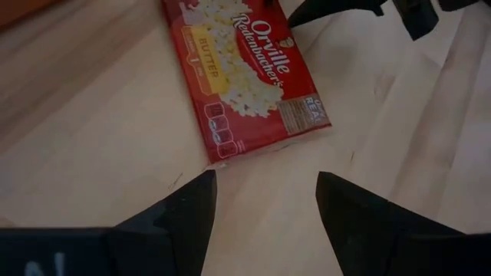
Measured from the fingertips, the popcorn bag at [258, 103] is 9 cm away.
